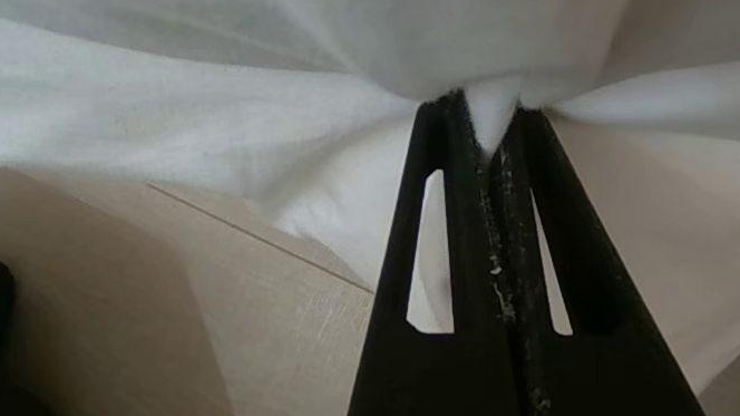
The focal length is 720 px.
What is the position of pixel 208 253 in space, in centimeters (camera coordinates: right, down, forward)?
(-13.2, 3.6, 62.7)

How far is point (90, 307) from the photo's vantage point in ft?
2.17

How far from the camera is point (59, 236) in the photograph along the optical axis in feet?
2.17

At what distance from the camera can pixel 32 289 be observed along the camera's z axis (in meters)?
0.67

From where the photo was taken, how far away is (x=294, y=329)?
0.61m

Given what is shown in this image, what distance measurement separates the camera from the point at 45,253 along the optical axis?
668 millimetres

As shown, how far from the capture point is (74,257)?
0.66m

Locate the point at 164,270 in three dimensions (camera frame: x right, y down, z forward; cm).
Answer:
(-17.1, 5.1, 63.8)

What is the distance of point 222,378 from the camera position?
632mm

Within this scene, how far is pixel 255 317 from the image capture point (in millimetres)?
621

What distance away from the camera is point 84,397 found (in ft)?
2.19

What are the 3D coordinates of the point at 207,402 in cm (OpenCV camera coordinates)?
(-13.3, 16.0, 63.7)
